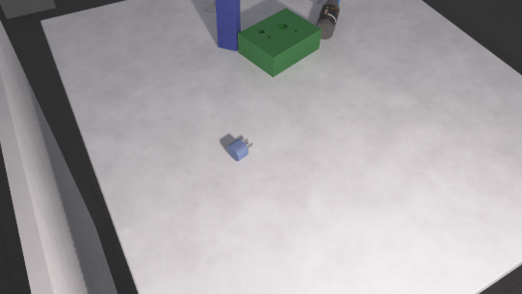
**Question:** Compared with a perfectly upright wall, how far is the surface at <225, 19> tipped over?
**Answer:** ~0 deg

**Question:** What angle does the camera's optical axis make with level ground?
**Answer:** ~51 deg

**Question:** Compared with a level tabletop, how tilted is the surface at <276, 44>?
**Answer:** ~0 deg

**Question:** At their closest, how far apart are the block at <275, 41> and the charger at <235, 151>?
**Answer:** ~0.186 m

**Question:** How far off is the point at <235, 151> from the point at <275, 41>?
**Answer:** ~0.280 m

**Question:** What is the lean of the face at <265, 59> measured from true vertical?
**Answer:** ~1 deg

